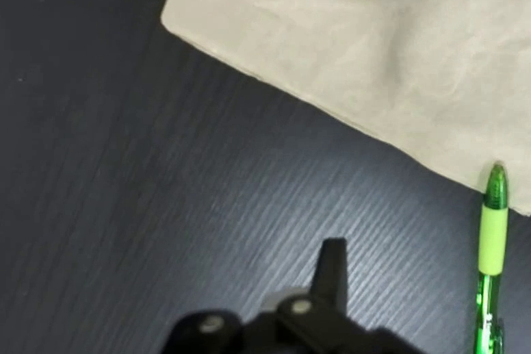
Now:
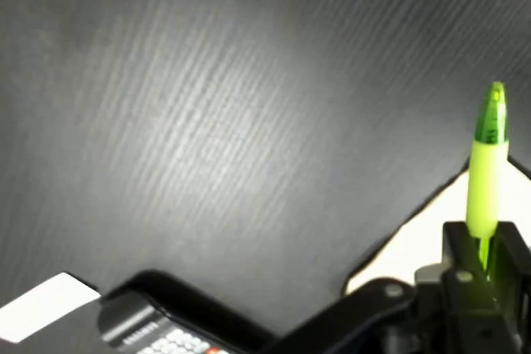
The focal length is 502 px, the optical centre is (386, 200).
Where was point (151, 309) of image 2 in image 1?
out of view
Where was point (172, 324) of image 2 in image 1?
out of view
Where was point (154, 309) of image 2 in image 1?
out of view
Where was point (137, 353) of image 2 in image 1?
out of view
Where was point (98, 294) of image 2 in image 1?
out of view
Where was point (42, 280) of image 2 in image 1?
out of view
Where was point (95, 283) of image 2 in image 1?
out of view
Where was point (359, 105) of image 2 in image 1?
out of view
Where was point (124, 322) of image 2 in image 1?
out of view
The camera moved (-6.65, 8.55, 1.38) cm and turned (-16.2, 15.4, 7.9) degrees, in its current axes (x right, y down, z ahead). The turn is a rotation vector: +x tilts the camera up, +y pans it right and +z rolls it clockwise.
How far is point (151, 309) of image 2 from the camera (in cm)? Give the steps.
In image 1: out of view, so can't triangulate
Depth ≈ 31.1 cm
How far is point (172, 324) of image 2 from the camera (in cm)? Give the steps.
In image 1: out of view, so can't triangulate
Depth ≈ 32.1 cm
